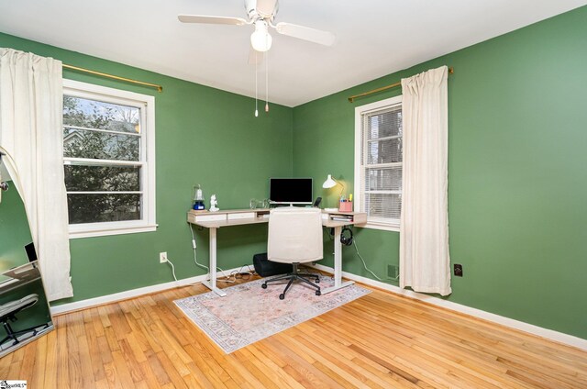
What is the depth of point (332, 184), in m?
3.637
